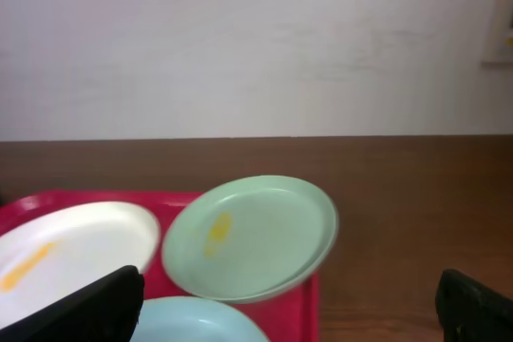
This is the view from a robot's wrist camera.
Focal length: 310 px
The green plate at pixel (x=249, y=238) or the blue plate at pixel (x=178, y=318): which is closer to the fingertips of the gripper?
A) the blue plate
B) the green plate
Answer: A)
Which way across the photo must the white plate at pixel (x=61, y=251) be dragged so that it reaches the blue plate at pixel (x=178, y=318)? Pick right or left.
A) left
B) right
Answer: B)
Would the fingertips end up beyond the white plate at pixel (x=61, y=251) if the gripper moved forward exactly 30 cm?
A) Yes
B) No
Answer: A)
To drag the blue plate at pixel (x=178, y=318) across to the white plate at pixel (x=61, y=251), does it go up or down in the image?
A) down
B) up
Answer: B)
